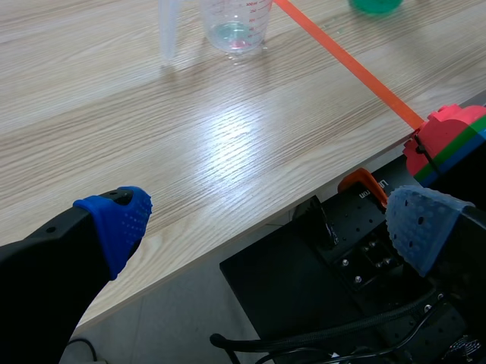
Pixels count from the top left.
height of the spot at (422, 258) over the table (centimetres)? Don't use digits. Fifteen centimetres
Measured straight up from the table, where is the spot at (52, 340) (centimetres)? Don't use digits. Sixteen centimetres
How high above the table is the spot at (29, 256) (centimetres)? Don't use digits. Eighteen centimetres
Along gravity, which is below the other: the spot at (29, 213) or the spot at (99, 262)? The spot at (29, 213)
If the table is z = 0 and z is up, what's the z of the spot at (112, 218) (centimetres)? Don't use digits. Sixteen centimetres
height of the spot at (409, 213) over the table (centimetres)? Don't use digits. Fifteen centimetres
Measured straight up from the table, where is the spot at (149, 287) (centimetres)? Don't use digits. Zero centimetres
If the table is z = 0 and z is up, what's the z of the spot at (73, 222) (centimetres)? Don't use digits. Seventeen centimetres
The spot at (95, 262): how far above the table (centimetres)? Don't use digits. Fifteen centimetres
